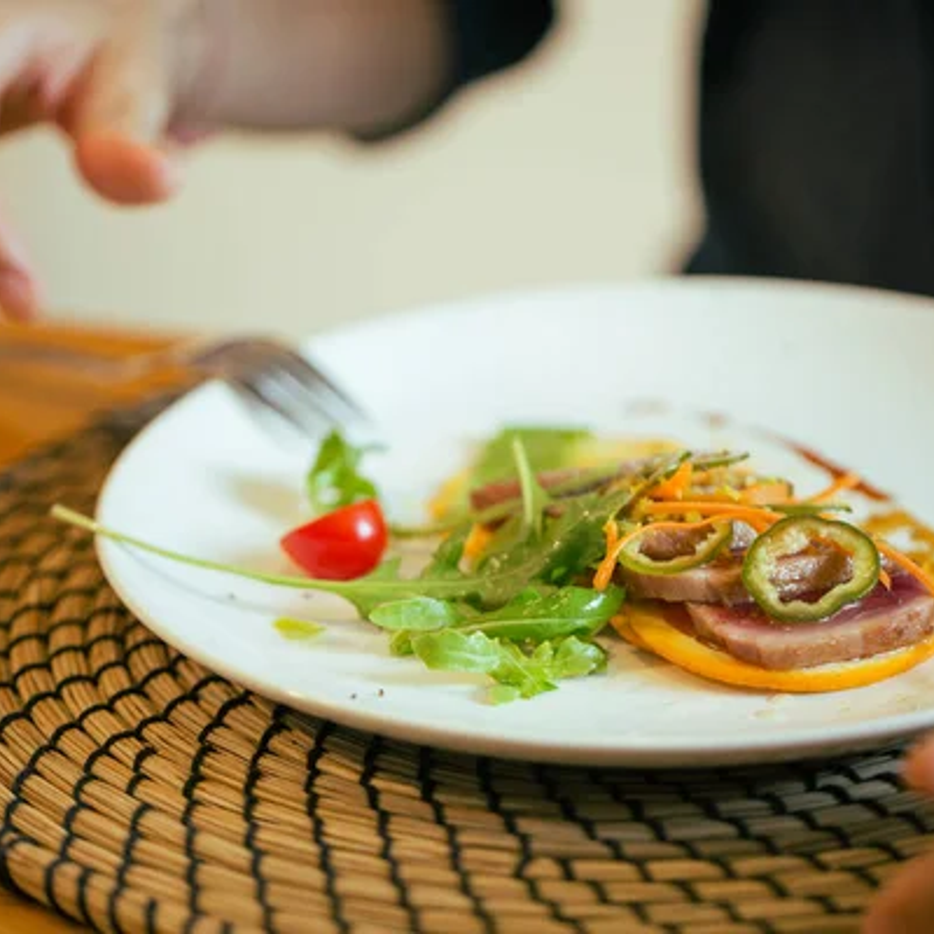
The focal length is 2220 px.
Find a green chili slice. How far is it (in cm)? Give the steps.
Pixel: (797, 542)
Opposite edges: (743, 575), (879, 556)
Span in pixels = sqrt((879 - 743)**2 + (575 - 556)**2) = 137 px
Actual span ~ 2.8 cm
Distance from the camera = focal length * actual span / span in pixels = 2220 * 2.8 / 137 = 45.4 cm
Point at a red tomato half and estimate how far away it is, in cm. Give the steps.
Pixel: (339, 542)
Opposite edges: (290, 556), (386, 528)
Span in pixels = sqrt((386 - 290)**2 + (556 - 528)**2) = 100 px
Actual span ~ 2.3 cm
Distance from the camera = focal length * actual span / span in pixels = 2220 * 2.3 / 100 = 51.1 cm
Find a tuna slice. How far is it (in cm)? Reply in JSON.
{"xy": [827, 633], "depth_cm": 44.1}
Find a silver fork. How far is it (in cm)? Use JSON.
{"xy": [204, 356], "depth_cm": 60.4}
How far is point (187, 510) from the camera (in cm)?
52.8
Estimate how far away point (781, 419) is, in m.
0.58
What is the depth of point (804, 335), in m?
0.61
